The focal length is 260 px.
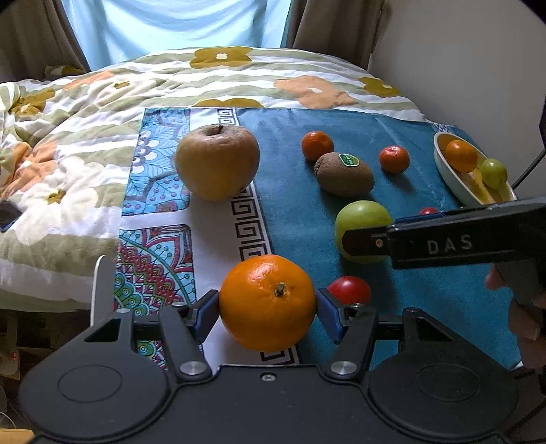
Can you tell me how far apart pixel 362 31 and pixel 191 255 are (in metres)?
1.638

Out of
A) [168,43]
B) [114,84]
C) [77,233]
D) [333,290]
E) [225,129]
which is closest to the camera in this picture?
[333,290]

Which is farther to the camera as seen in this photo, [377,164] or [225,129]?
[377,164]

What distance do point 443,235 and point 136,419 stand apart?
5.35 inches

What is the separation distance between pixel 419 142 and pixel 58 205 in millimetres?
733

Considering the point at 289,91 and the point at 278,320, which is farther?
the point at 289,91

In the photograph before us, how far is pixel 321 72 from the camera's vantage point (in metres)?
0.908

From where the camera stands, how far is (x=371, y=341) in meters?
0.075

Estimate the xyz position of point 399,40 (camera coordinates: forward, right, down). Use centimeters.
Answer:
(92.5, 70.5, -106.1)

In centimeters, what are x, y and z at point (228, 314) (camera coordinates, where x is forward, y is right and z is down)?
(12.9, -2.1, 4.1)

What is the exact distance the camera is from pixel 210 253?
0.200 meters

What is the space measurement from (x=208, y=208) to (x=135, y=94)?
2.521 ft

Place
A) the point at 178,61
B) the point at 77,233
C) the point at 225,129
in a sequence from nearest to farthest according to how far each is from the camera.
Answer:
1. the point at 225,129
2. the point at 77,233
3. the point at 178,61

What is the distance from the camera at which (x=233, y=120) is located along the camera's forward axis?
0.309 m

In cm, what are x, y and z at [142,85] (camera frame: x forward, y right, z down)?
(71.3, -45.4, -54.3)

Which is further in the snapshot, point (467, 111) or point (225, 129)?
point (467, 111)

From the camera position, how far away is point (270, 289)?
0.126 m

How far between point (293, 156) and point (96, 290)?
239mm

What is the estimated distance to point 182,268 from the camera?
7.41 inches

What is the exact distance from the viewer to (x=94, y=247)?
37.9cm

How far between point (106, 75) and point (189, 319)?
3.640 ft

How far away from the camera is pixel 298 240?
0.217 meters

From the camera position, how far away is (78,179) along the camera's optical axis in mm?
470
